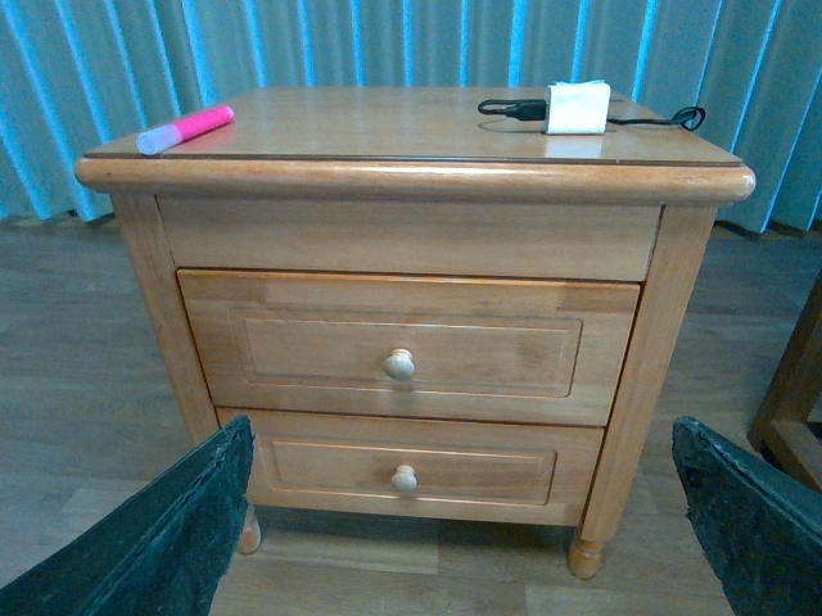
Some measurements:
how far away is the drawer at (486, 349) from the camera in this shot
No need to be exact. 43cm
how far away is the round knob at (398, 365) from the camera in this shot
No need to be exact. 43cm
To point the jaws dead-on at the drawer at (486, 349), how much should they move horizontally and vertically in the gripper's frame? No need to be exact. 5cm to the right, then 17cm down
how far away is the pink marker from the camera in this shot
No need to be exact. 39cm
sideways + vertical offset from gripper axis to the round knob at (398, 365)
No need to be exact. 2cm to the left, then 18cm down
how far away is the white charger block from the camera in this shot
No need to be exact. 40cm
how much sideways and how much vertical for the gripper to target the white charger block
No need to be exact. 12cm to the right, then 1cm up
